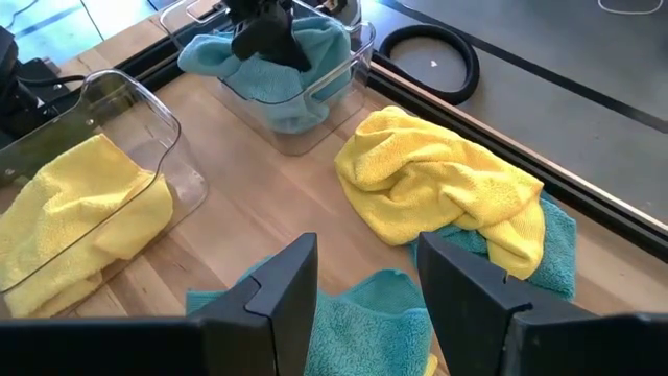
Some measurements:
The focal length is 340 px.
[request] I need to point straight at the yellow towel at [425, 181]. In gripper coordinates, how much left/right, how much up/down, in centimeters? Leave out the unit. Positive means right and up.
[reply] [8, -6]
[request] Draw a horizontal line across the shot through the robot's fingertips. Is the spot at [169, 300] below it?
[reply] yes
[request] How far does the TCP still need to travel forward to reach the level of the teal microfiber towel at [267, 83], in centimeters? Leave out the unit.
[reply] 30
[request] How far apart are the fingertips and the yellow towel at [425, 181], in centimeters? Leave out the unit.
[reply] 27
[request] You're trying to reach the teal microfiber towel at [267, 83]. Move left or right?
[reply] left
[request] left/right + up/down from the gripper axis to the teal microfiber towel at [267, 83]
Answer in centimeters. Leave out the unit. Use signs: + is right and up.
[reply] [-9, 3]
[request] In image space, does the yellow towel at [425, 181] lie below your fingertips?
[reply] no
